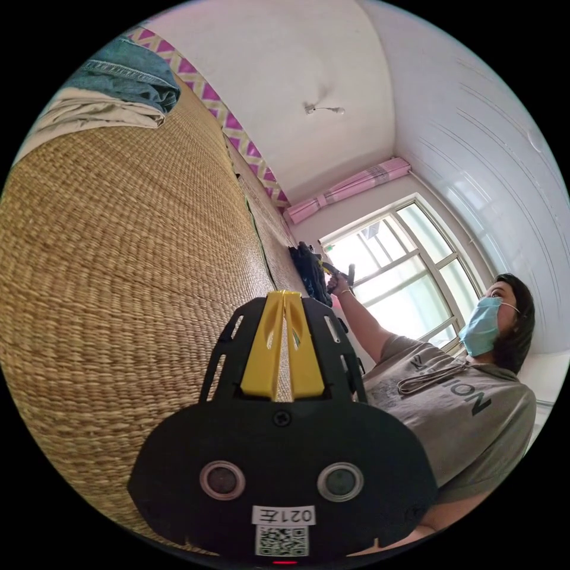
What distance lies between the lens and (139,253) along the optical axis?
0.12m

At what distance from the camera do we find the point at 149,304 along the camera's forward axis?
0.11 m

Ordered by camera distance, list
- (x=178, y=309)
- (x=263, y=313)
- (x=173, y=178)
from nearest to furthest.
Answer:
(x=263, y=313), (x=178, y=309), (x=173, y=178)

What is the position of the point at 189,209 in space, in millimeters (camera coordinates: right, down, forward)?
(-157, -128, 221)

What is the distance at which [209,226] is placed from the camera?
0.862ft

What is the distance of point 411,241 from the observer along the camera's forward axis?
2181 mm

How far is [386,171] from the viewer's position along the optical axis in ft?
7.32

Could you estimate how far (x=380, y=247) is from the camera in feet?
7.91

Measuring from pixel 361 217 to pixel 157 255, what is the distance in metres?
2.90

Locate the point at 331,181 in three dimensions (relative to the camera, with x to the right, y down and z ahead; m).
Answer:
(0.786, -1.936, 2.568)

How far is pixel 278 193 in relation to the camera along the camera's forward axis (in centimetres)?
245.5

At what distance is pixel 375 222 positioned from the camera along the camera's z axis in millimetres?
2473

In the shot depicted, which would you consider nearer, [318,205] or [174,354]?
[174,354]

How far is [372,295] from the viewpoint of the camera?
2283 millimetres

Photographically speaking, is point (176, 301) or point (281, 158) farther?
point (281, 158)

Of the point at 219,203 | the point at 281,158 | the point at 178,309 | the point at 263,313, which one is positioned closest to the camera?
the point at 263,313

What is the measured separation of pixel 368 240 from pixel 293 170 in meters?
1.65

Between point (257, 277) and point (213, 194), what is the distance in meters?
0.23

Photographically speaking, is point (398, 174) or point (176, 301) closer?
point (176, 301)

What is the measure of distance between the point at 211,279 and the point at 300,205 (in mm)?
2786

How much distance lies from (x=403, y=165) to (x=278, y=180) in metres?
2.40

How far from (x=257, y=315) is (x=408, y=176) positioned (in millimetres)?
3884

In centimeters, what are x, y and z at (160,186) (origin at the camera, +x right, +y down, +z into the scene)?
(-18.1, -14.8, 16.9)
